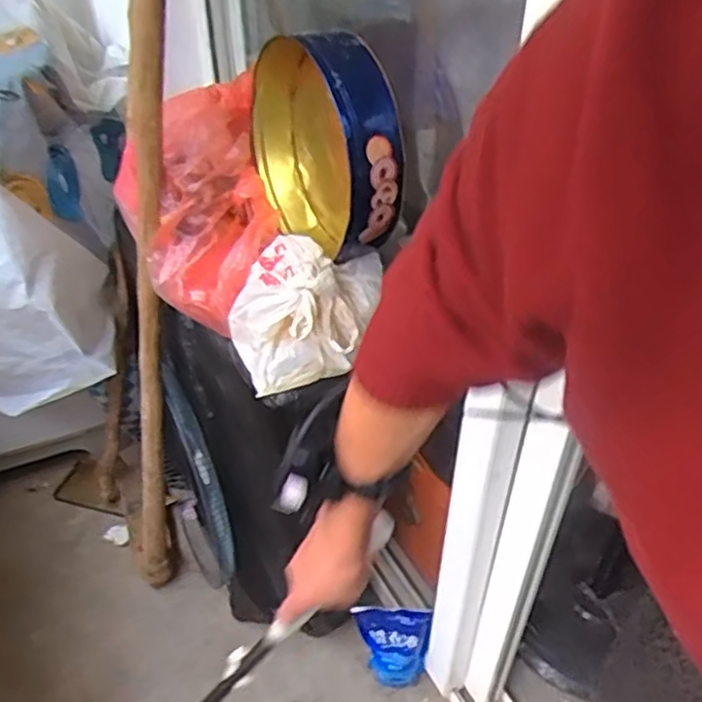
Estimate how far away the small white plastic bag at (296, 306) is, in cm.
83.5
